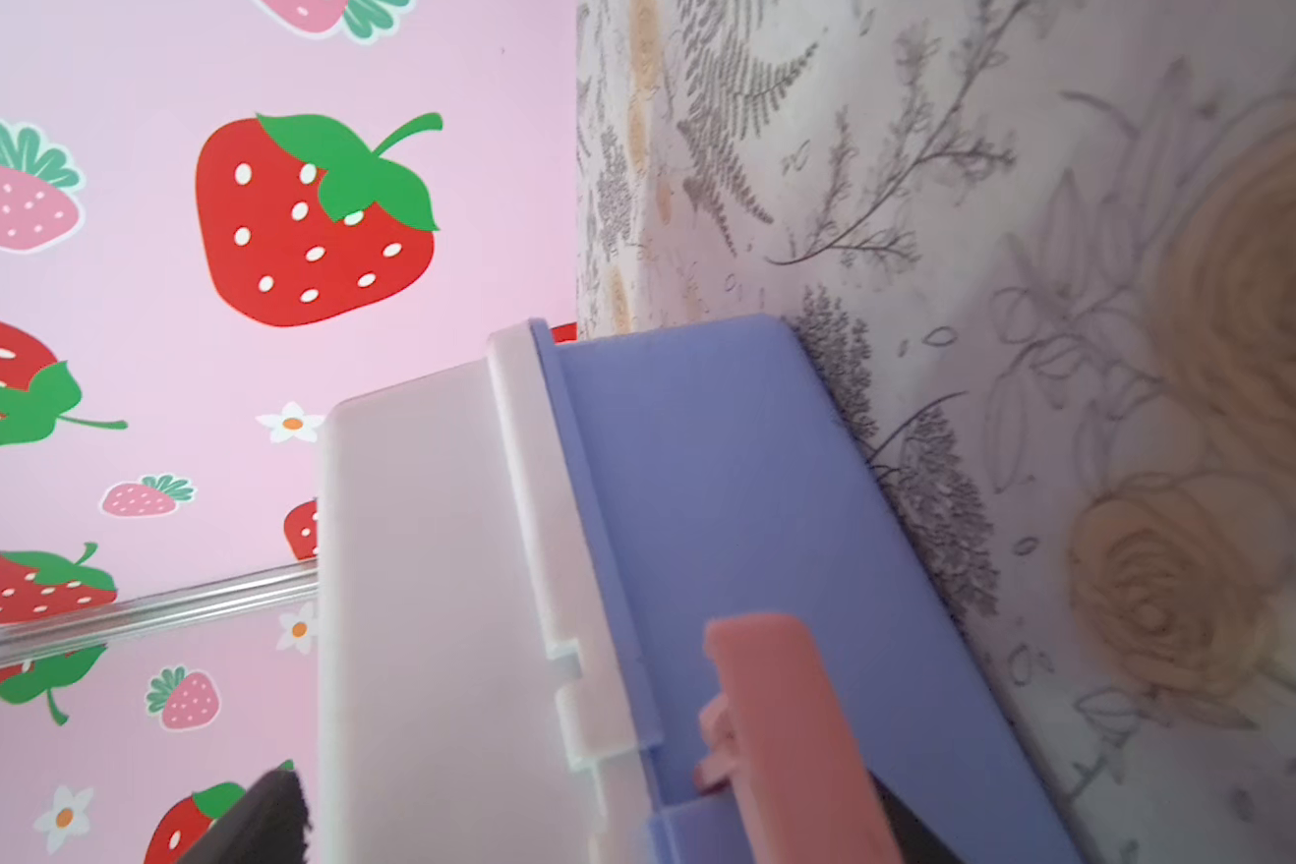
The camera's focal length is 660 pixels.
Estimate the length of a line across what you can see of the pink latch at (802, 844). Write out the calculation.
Real size ≈ 1.4 cm
Edge pixels: (756, 863), (883, 812)
Size in the image = √((883 - 756)² + (863 - 812)²) = 137 px
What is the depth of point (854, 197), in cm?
14.2
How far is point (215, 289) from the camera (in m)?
0.511
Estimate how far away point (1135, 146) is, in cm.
8.3
